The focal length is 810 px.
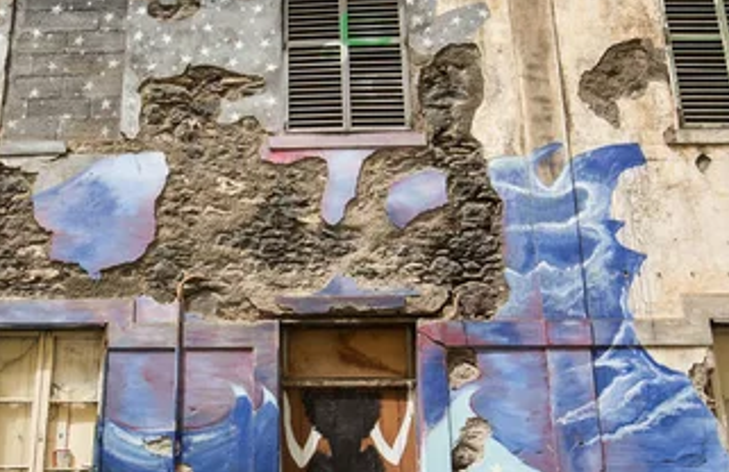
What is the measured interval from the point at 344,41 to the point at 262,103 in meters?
0.90

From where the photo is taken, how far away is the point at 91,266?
600cm

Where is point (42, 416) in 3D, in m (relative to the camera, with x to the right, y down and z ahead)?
(-2.40, 1.34, 5.69)

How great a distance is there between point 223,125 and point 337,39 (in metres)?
1.23

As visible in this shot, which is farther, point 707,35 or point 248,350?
point 707,35

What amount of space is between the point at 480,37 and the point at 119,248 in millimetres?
3370

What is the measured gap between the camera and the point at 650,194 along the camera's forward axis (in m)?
6.52

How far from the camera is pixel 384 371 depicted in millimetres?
6028

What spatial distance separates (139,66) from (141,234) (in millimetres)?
1486

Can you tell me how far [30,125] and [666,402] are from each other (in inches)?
208

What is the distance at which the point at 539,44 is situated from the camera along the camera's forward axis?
6883 mm

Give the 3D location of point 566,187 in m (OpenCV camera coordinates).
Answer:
(1.51, -0.35, 6.47)

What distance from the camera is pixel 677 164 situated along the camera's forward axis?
6627mm

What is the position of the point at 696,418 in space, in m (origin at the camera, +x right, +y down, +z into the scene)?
(2.30, 1.30, 5.93)

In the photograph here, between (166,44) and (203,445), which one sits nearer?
(203,445)

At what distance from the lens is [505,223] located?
6343 mm

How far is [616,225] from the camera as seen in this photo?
6.40 m

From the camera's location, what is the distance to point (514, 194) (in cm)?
642

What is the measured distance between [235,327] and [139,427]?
3.31 ft

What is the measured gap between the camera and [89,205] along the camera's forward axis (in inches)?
243

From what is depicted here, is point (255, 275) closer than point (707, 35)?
Yes
